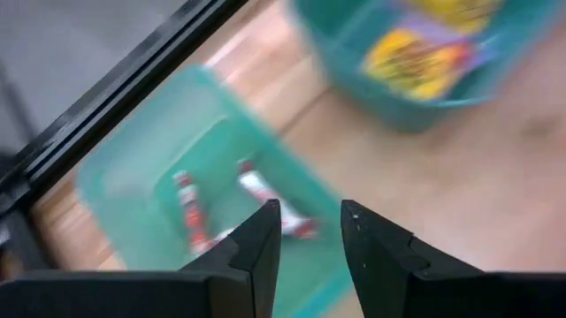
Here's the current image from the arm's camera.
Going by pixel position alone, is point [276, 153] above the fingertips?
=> Yes
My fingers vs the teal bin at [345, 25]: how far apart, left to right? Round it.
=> Right 4 cm
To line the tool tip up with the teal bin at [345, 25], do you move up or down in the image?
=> Up
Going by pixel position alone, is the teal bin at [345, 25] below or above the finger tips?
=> Above
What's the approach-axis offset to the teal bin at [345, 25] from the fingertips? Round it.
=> 19 cm
